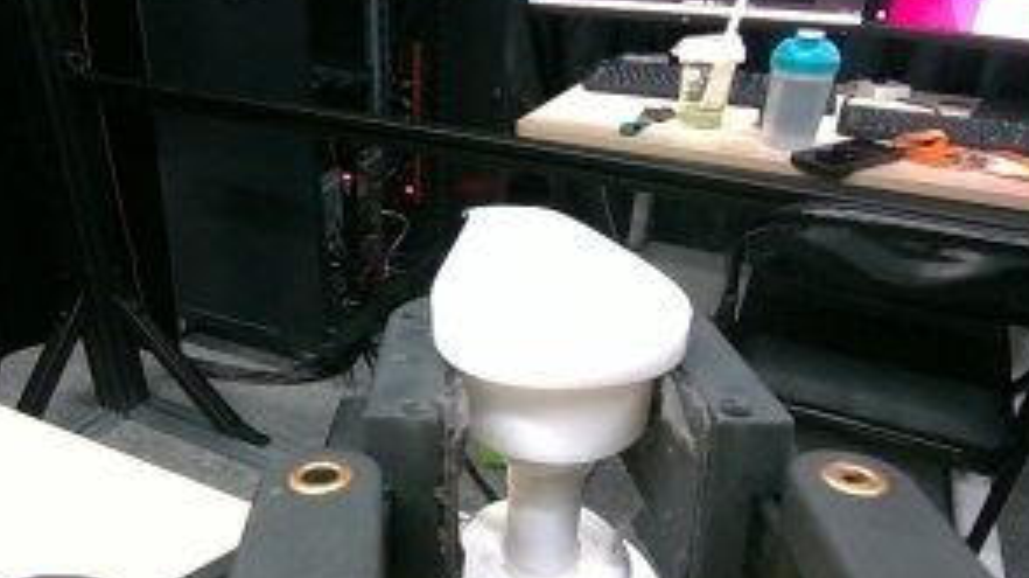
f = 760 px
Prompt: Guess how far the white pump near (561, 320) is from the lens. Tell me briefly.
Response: The distance between the lens and the white pump near (561, 320) is 3.3 inches.

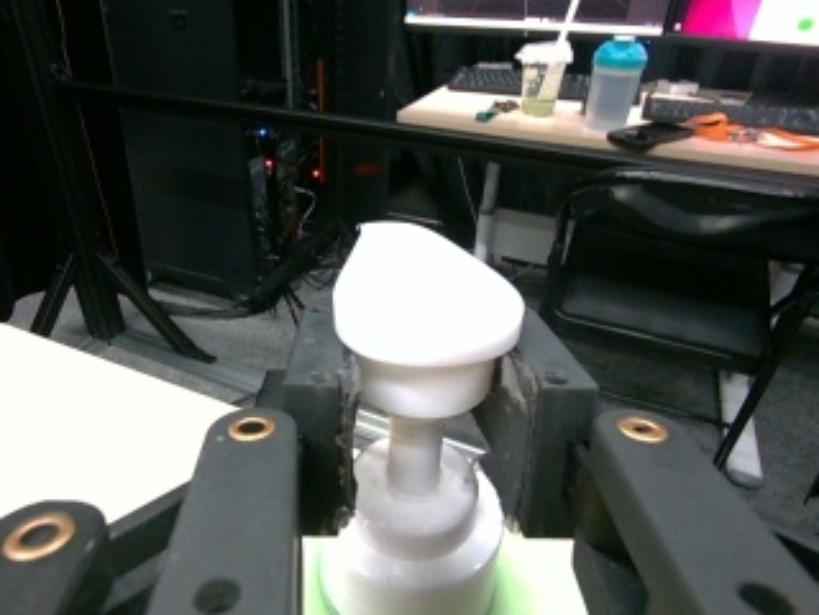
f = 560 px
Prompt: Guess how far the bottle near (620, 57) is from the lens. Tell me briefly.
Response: The distance between the lens and the bottle near (620, 57) is 37.7 inches.

